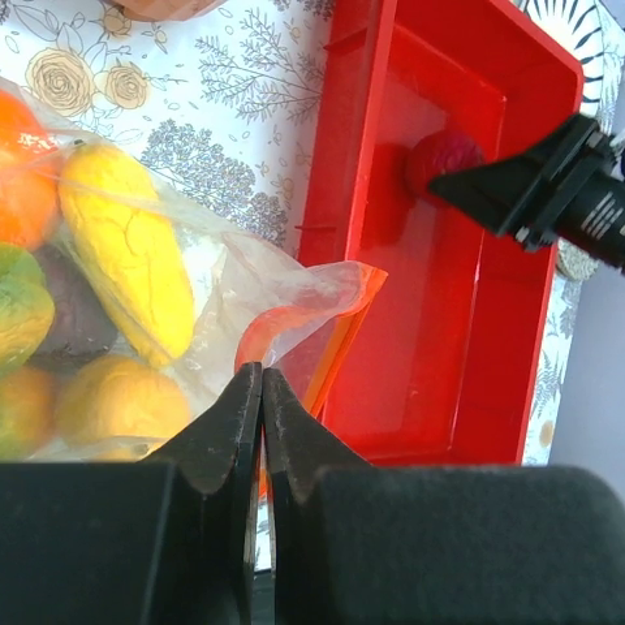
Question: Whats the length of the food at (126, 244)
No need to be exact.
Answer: About 11 centimetres

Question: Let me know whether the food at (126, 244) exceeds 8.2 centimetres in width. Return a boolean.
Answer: False

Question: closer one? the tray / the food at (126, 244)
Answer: The food

